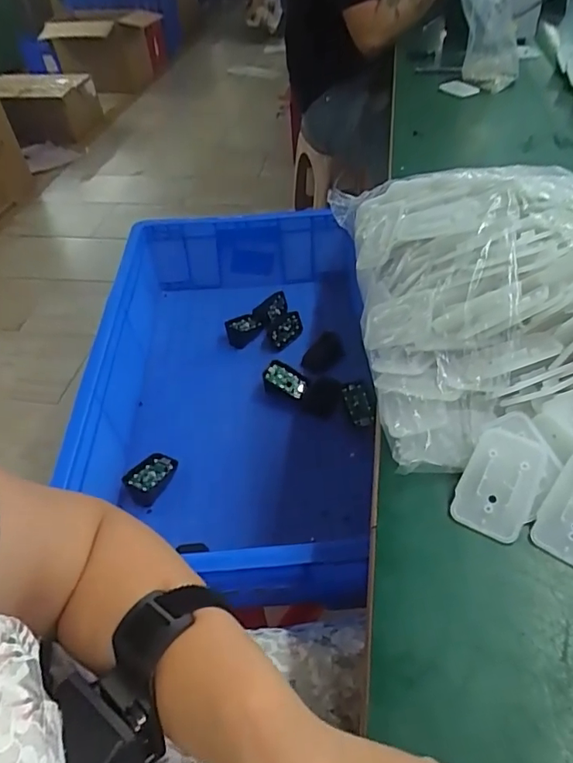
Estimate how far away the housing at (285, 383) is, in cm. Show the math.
Opposite edges: (263, 370), (306, 391)
Actual size ≈ 7.2 cm
Size in pixels = √((306 - 263)² + (391 - 370)²) = 48 px
Focal length ≈ 510 px
Distance = focal length · actual size / size in pixels = 510 · 7.2 / 48 = 76.5 cm
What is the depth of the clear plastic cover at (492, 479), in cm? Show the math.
Opposite edges: (521, 436), (478, 532)
Actual size ≈ 7.0 cm
Size in pixels = √((521 - 478)² + (532 - 436)²) = 105 px
Distance = focal length · actual size / size in pixels = 510 · 7.0 / 105 = 34.0 cm
